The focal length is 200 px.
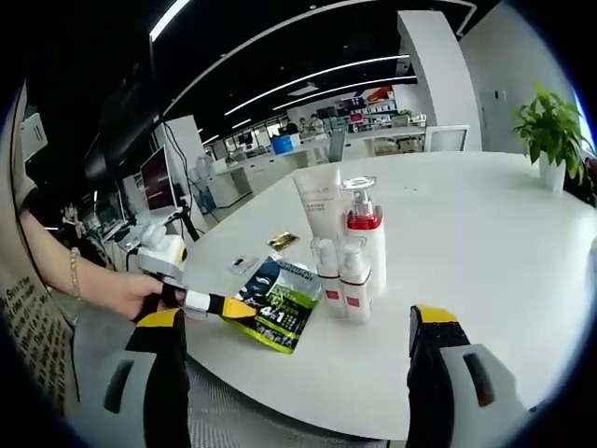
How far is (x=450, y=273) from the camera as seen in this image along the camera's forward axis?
0.23 metres

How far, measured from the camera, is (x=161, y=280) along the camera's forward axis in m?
0.20

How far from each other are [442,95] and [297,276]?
2678 mm

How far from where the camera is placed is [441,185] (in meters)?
0.48

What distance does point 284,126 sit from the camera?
5262 mm

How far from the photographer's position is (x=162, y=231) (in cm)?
22.8

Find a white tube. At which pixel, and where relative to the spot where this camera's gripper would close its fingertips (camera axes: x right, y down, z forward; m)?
(321, 201), offset (0.017, -0.081, 0.098)

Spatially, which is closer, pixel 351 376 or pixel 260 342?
pixel 351 376

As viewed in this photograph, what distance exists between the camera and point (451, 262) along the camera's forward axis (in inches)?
9.39

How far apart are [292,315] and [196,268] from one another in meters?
0.35

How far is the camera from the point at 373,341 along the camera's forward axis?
0.622 feet

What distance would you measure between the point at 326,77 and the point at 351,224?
5.78 meters

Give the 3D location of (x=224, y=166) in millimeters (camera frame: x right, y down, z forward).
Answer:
(-1440, -1131, 3613)

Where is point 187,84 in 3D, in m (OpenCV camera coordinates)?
(-2.056, -2.628, 2.590)

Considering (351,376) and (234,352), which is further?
(234,352)

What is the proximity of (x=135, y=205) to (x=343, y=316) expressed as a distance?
17.328 ft

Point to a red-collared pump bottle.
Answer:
(365, 238)

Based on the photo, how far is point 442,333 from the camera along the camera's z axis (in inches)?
2.37

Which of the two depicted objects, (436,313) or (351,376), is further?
(351,376)
